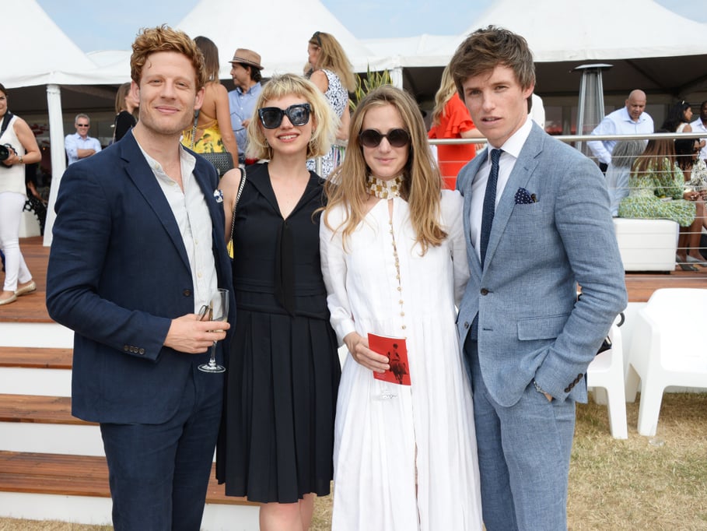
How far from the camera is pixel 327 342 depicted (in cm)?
236

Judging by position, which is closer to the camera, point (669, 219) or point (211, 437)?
point (211, 437)

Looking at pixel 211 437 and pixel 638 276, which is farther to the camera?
pixel 638 276

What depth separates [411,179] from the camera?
7.40ft

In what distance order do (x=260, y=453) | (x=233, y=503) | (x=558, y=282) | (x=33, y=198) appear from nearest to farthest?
(x=558, y=282) < (x=260, y=453) < (x=233, y=503) < (x=33, y=198)

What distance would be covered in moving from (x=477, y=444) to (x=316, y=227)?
0.98m

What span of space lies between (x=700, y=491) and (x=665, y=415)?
1337 mm

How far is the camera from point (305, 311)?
231 centimetres

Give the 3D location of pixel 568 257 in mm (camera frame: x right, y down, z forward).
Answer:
(664, -25, 1909)

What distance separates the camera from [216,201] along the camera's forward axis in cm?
216

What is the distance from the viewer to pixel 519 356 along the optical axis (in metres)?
1.97

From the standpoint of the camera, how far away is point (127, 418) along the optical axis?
6.21 ft

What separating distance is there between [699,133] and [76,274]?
16.6ft

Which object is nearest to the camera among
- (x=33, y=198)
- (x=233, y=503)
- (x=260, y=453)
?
(x=260, y=453)

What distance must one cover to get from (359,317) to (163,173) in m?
0.84

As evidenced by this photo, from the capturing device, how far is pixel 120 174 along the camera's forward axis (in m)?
1.84

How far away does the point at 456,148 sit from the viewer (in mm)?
5154

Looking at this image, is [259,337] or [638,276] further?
[638,276]

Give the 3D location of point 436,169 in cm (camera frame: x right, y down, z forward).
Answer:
(31, -36, 228)

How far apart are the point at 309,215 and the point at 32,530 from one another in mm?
2434

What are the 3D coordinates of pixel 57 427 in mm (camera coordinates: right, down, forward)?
(-1810, 993, 3719)

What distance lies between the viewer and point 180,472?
2155 millimetres

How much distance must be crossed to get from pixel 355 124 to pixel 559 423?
125cm
